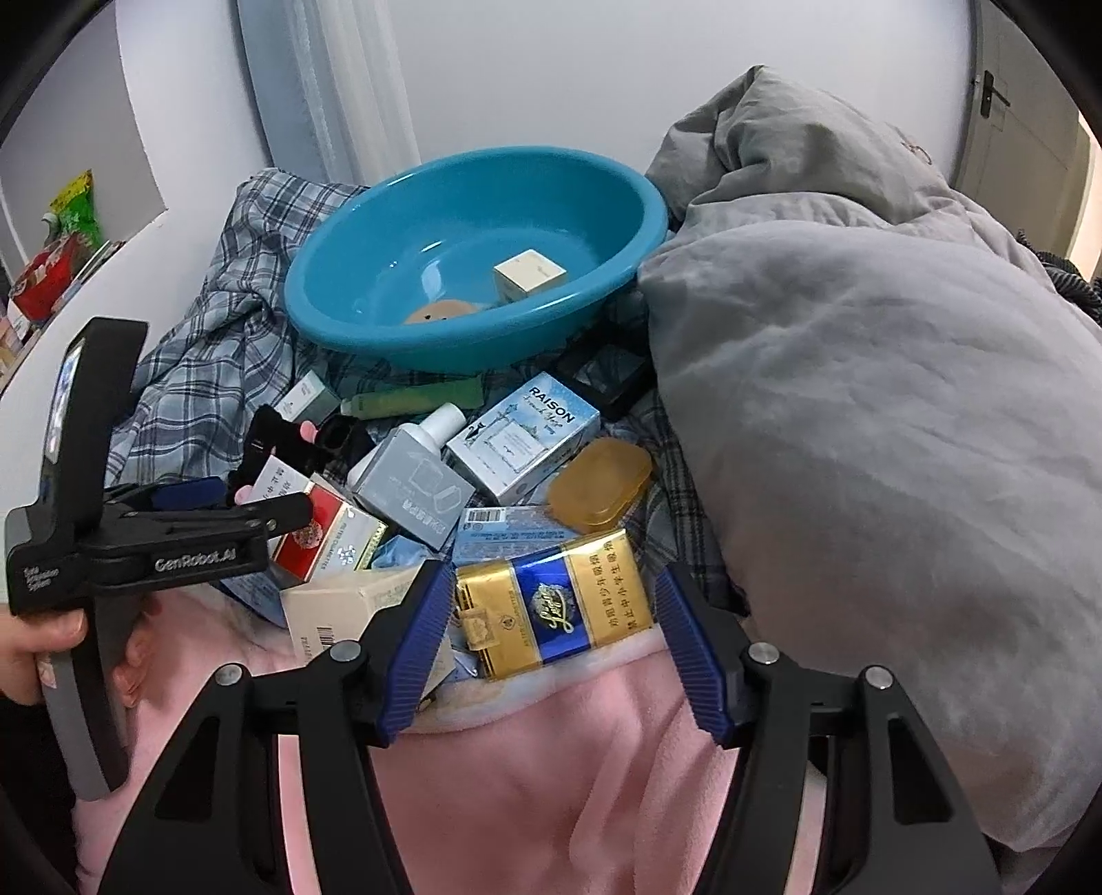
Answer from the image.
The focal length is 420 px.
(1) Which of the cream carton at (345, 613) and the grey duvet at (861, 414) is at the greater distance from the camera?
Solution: The cream carton is deeper.
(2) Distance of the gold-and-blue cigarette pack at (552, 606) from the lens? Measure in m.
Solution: I'd say 0.187 metres.
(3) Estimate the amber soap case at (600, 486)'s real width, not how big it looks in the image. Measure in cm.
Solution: Around 6.4 centimetres across.
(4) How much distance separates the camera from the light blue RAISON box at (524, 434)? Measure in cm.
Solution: Its depth is about 26.6 centimetres.
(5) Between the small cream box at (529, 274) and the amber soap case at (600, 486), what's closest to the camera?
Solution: The amber soap case is closest.
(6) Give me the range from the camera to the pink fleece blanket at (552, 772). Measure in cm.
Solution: I'd say 15.6 centimetres.
